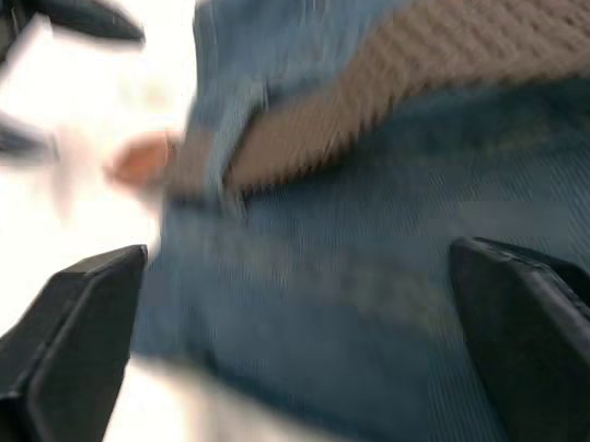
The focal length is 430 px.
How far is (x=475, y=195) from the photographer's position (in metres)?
0.10

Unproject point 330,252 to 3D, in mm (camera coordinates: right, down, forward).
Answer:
(10, 8, 118)

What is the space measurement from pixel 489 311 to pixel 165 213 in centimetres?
12.7

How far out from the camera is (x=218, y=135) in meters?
0.16

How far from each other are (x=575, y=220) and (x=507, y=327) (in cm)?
3.1

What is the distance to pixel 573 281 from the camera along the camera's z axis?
0.226 ft

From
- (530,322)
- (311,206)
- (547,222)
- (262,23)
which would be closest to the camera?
(530,322)

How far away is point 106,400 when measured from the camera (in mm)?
76

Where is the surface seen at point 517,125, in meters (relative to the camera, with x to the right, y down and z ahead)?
(0.050, -0.021, 0.095)

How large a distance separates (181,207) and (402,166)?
8.9 centimetres

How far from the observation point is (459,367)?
9.2 centimetres

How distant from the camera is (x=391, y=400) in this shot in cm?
9.7

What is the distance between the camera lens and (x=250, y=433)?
118 millimetres

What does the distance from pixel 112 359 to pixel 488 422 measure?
0.239 feet

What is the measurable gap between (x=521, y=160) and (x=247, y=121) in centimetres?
8.6

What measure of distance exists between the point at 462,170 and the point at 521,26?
1.41 inches

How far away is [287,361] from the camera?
115 millimetres

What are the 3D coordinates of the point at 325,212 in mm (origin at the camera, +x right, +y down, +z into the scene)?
(9, -2, 121)

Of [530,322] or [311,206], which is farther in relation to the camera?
[311,206]

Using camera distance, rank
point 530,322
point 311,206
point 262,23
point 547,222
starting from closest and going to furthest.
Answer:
point 530,322 → point 547,222 → point 311,206 → point 262,23

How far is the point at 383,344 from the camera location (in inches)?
4.03

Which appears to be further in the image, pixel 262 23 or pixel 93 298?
pixel 262 23

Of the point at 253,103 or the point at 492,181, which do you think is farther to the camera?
the point at 253,103
